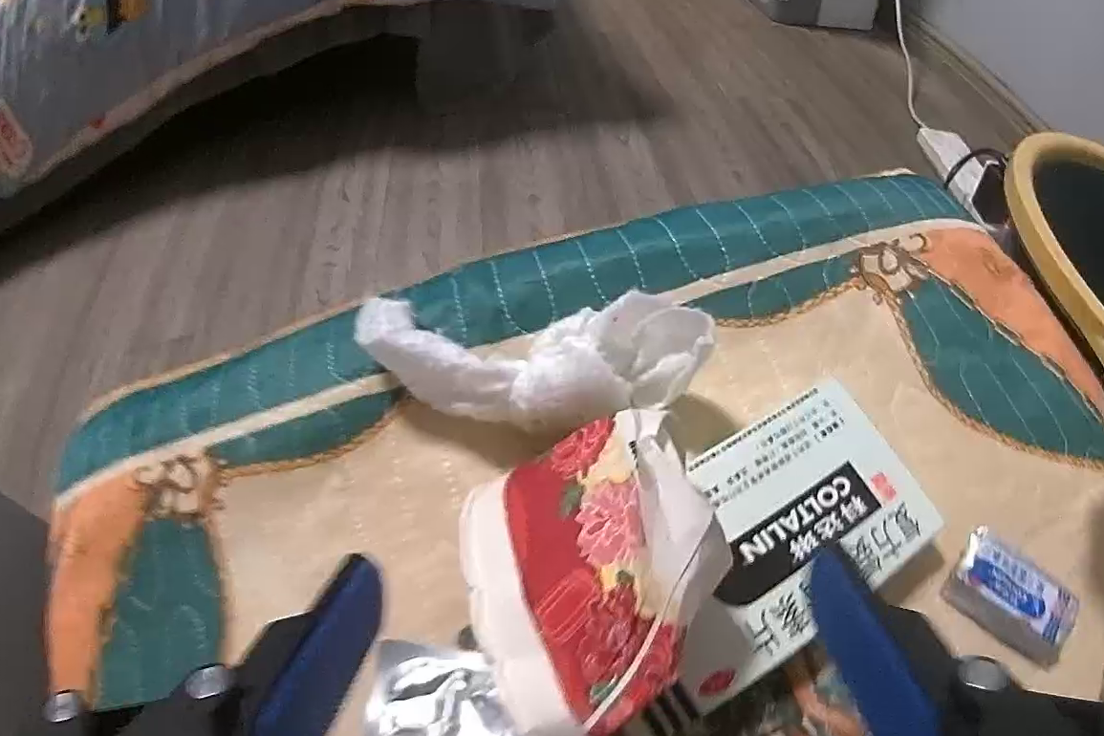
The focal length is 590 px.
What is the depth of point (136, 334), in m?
0.548
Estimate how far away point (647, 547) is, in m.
0.133
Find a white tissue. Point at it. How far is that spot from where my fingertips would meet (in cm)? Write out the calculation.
Where the fingertips would meet: pixel (598, 552), depth ~ 13.1 cm
White tissue: pixel (637, 352), depth ~ 19.6 cm
Ahead = object depth - fingertip depth = 19.6 - 13.1 = 6.5 cm
Right of the fingertips ~ 1.3 cm
Down from the fingertips ~ -5.0 cm
Distance = sqrt(ahead**2 + right**2 + down**2) = sqrt(6.5**2 + 1.3**2 + (-5.0)**2) = 8.3 cm
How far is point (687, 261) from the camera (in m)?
0.234
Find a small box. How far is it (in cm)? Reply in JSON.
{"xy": [1029, 611], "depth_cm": 15.4}
